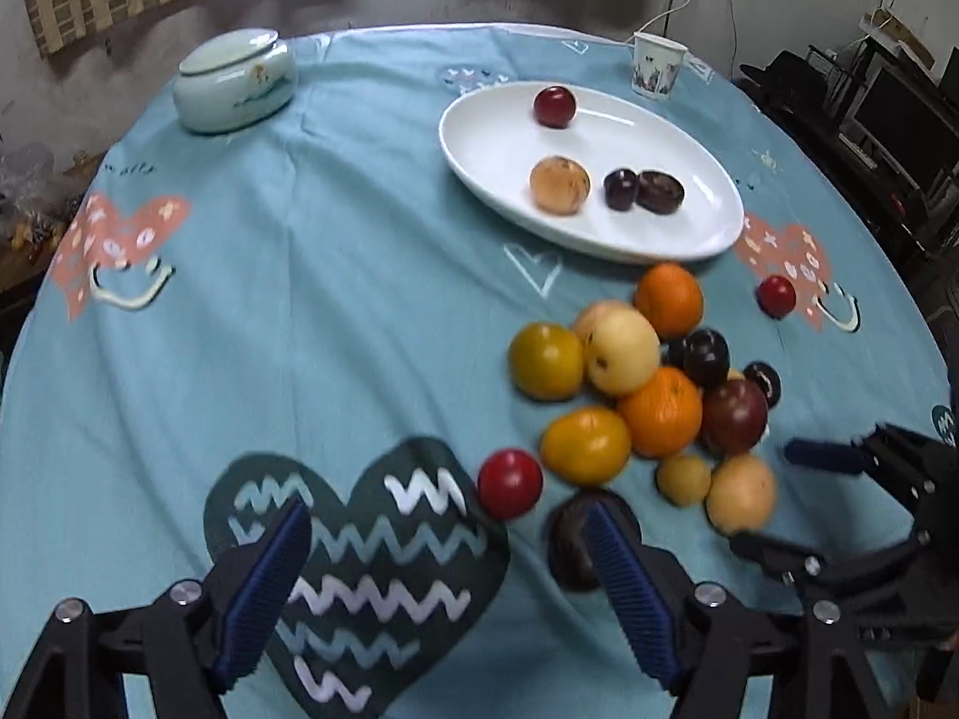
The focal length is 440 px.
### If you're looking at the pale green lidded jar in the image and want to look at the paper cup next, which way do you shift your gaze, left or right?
Right

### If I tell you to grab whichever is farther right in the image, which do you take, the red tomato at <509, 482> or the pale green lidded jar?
The red tomato

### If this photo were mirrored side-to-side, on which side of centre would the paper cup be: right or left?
Left

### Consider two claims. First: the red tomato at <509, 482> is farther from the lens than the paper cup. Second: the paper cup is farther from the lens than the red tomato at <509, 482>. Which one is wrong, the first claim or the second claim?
The first claim

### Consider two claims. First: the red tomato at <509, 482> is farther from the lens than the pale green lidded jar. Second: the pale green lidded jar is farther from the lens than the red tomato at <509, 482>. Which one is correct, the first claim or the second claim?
The second claim

